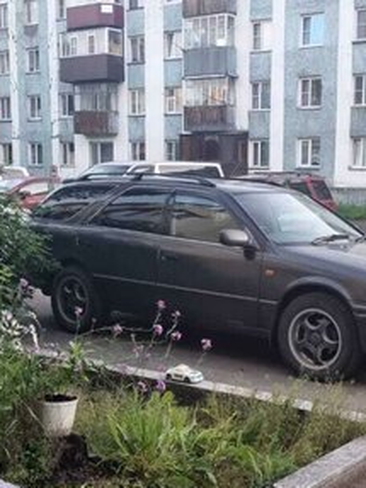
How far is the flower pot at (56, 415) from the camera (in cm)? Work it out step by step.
Edge pixels: (58, 393), (58, 437)
Physical span ≈ 21.8 cm
Span in the image = 437 − 393 = 44 px
Focal length ≈ 730 px
Depth = focal length × physical span ÷ span in the image = 730 × 21.8 ÷ 44 = 361.7 cm
